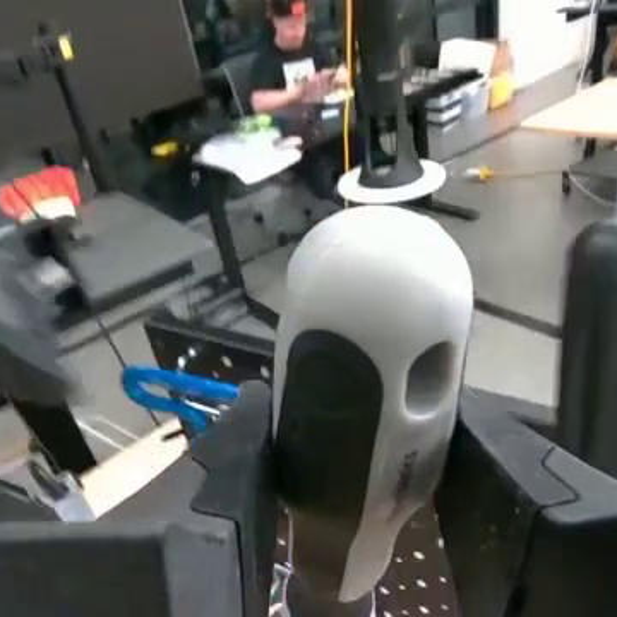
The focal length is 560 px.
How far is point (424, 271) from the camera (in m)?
0.073
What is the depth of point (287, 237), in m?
3.246
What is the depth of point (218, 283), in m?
2.874
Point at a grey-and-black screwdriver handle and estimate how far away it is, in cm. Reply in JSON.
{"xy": [374, 331], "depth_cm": 7.3}
